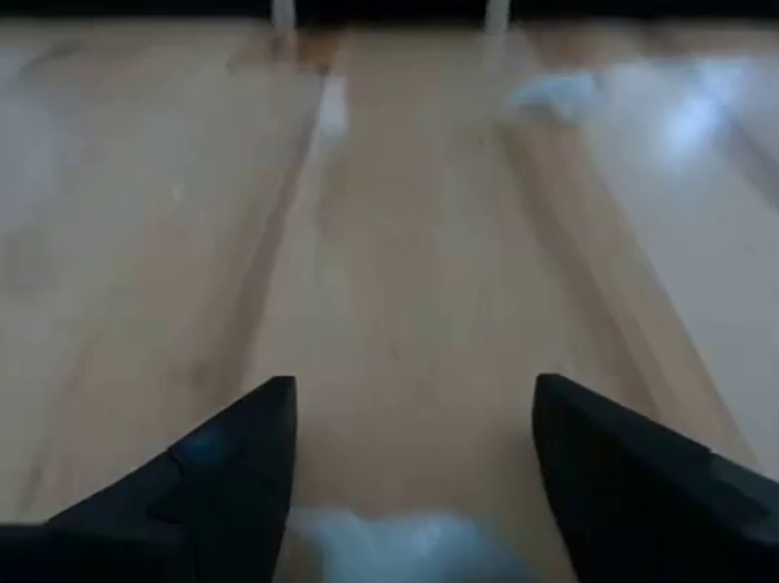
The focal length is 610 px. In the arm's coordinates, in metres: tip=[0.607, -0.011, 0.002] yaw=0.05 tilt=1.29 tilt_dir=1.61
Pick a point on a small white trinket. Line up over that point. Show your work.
Small white trinket: at (405, 561)
Spot straight below the gripper: (414, 409)
Gap right in the picture ≈ -0.003 m
Gap up in the picture ≈ -0.029 m
Picture right, in the arm's axes = (cos(yaw), sin(yaw)) = (cos(0.05), sin(0.05)) = (0.999, 0.050)
Picture up, in the arm's axes = (-sin(yaw), cos(yaw)) = (-0.050, 0.999)
Move = gap right · picture right + gap up · picture up = -0.003 · (0.999, 0.050) + (-0.029) · (-0.050, 0.999) = (-0.002, -0.029) m
Target = tip + move = (0.607, -0.011) + (-0.002, -0.029) = (0.605, -0.040) m
Length of the move = √((-0.002)² + (-0.029)²) = 0.029 m
Lined up already (within 0.02 m)? 0.029 ≥ 0.02, so no
